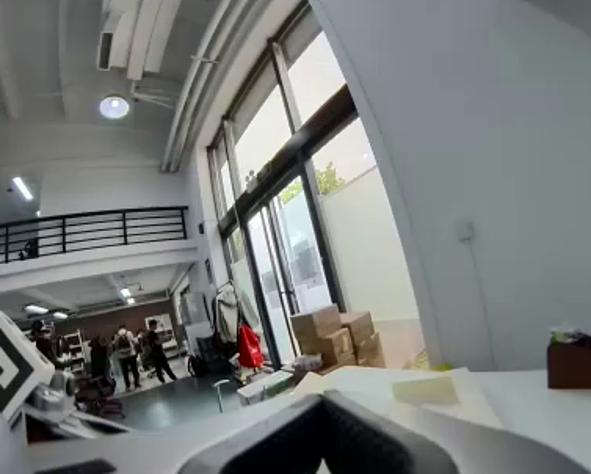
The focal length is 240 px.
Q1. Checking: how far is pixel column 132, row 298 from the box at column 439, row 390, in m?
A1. 6.03 metres

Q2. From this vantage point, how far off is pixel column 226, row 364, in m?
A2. 3.66 metres

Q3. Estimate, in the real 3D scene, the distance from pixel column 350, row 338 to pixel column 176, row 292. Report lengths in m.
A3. 5.00 metres

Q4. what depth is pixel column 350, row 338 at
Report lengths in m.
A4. 1.43 metres

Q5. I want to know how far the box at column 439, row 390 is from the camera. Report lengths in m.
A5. 0.50 metres

